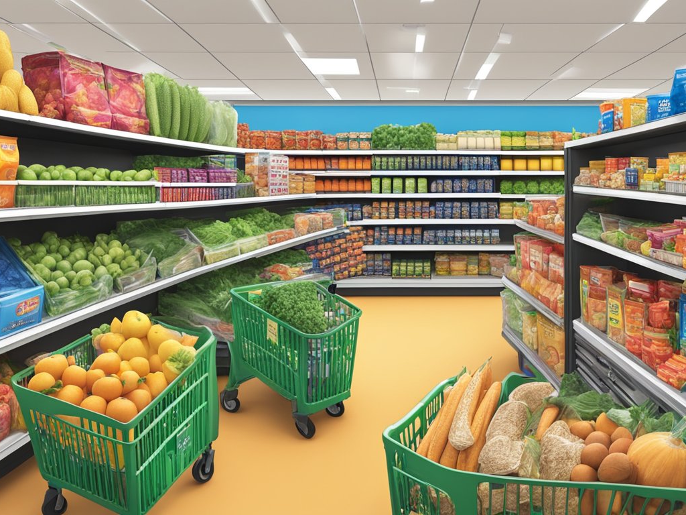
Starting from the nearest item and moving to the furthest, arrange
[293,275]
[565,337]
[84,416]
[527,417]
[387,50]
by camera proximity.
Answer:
[527,417] < [84,416] < [565,337] < [293,275] < [387,50]

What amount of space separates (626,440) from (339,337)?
6.44 feet

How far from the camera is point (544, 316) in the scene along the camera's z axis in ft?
12.4

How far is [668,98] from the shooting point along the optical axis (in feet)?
8.19

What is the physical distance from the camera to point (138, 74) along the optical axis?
3.90 meters

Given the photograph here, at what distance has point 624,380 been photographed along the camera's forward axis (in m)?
2.61

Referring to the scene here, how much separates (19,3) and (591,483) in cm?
604

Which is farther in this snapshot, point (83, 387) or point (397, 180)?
point (397, 180)

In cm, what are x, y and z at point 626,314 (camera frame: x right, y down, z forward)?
(139, 28, 263)

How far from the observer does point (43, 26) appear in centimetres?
583

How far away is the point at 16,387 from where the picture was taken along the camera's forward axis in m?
2.14

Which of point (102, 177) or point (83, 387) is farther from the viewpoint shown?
point (102, 177)

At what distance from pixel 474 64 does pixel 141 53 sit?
14.2 feet

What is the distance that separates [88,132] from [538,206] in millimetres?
3237

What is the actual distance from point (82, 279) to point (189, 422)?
1.16 metres

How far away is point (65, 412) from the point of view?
2067 millimetres

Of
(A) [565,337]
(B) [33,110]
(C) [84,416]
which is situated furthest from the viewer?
(A) [565,337]

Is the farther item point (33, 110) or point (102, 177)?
point (102, 177)

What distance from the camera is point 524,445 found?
138cm

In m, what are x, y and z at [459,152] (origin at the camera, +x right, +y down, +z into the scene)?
(1.61, -1.45, 7.43)

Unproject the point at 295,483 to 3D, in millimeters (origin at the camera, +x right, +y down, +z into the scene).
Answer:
(-240, 1149, 2739)

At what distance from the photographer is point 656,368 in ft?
7.71

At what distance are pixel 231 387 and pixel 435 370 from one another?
167 cm
